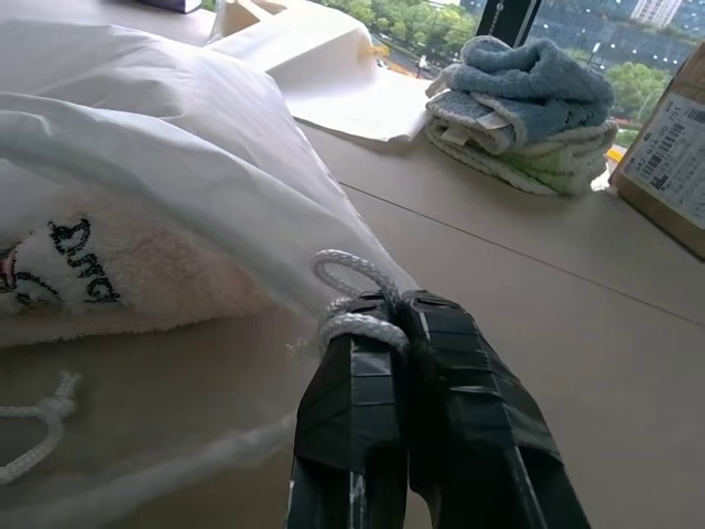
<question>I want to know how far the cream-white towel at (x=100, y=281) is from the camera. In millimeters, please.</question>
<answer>125 millimeters.</answer>
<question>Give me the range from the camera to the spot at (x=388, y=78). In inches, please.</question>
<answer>17.7 inches.</answer>
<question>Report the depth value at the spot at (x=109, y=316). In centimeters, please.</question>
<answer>13.9 centimeters.</answer>
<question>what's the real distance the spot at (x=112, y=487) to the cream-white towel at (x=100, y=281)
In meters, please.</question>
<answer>0.056 meters.</answer>
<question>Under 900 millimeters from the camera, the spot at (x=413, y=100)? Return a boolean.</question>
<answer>True</answer>
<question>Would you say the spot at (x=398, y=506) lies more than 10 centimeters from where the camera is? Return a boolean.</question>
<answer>False</answer>
